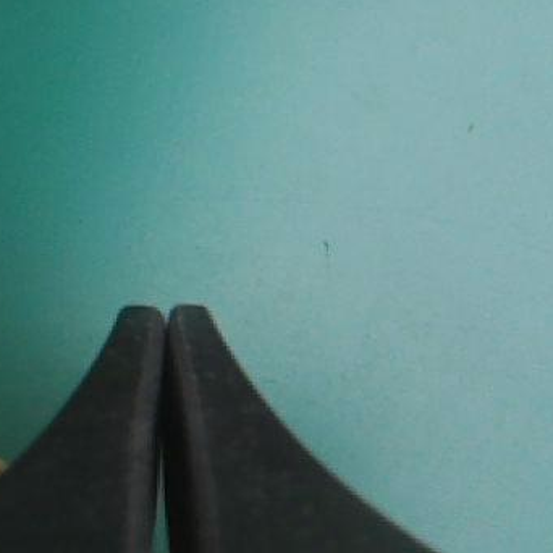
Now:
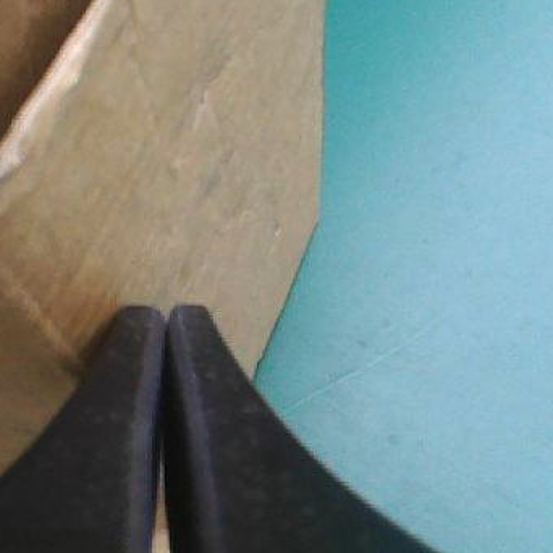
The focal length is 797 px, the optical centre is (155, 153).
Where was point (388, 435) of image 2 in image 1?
hidden
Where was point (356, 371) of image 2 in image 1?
hidden
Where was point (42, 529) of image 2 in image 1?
on the gripper
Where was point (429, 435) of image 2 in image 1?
hidden
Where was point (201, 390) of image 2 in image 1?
on the gripper
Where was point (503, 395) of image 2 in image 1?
hidden
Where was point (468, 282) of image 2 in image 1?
hidden
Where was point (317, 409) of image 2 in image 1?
hidden
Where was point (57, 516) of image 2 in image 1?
on the gripper
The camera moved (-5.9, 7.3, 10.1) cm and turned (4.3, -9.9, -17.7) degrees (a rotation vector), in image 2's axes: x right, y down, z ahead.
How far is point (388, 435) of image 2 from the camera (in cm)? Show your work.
In image 1: hidden, so can't triangulate
Depth ≈ 23.7 cm
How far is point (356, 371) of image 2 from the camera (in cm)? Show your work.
In image 1: hidden, so can't triangulate
Depth ≈ 24.6 cm
